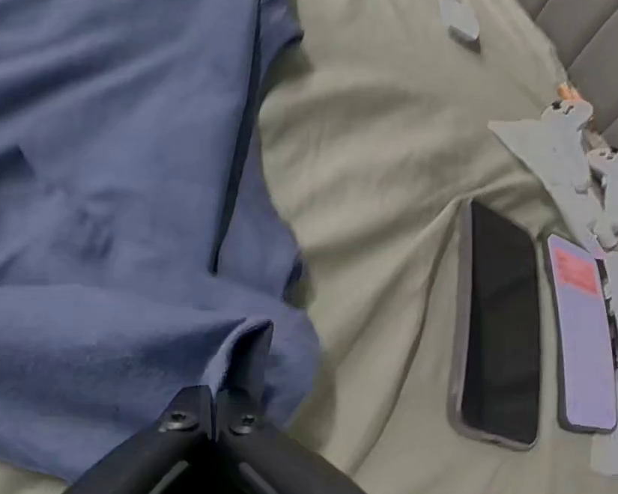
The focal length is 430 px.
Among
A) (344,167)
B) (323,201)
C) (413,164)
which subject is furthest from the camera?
(413,164)

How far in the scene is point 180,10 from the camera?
10.43 inches

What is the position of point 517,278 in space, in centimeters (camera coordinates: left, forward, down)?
(-15.1, 28.6, 2.4)

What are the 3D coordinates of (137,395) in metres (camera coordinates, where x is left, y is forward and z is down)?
(0.056, 0.131, 0.052)

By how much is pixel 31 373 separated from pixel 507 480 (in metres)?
0.253

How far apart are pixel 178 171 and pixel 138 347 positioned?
0.316 feet

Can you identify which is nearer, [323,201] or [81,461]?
[81,461]

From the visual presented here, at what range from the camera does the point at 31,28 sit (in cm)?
20.1

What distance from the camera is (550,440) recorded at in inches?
9.58

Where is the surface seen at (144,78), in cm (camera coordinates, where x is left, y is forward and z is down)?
(9.2, 21.8, -9.7)

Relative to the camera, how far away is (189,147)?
8.00 inches

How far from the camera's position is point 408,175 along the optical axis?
0.287 m

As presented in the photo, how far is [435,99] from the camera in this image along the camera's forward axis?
1.175ft

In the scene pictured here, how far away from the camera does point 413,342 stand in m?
0.225

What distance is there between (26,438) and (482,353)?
0.233 m

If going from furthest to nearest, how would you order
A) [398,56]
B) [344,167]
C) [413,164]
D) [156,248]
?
[398,56] > [413,164] > [344,167] > [156,248]

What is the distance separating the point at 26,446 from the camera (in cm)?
11.4

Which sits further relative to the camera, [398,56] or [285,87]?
[398,56]

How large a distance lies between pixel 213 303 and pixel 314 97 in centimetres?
17.7

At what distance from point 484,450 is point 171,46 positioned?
0.309 m

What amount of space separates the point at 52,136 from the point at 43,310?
101mm

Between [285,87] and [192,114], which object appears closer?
[192,114]

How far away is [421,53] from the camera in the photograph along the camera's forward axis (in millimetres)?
396
